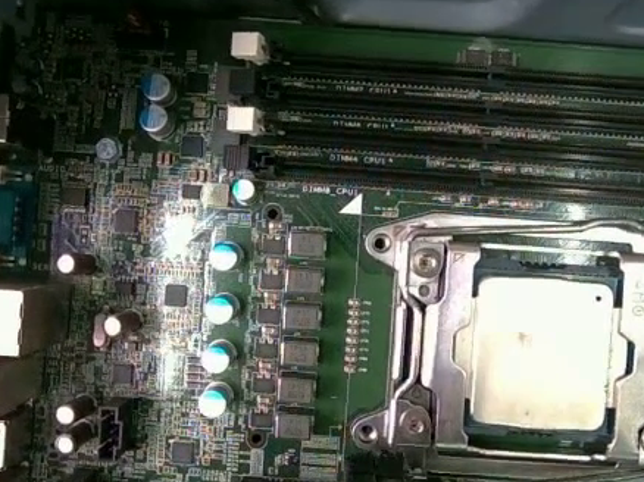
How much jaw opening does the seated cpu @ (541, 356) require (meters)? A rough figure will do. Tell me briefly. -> The width of the seated cpu @ (541, 356) is 0.04 meters.
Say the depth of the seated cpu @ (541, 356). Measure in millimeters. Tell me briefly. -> Along the camera's viewing axis, the seated cpu @ (541, 356) is 162 millimeters out.
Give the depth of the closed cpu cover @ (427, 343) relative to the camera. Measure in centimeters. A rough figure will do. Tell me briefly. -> In camera coordinates, the closed cpu cover @ (427, 343) has a depth of 16 centimeters.
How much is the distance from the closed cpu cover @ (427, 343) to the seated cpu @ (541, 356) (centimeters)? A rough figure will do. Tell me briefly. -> The Euclidean distance from the closed cpu cover @ (427, 343) to the seated cpu @ (541, 356) measures 3 centimeters.
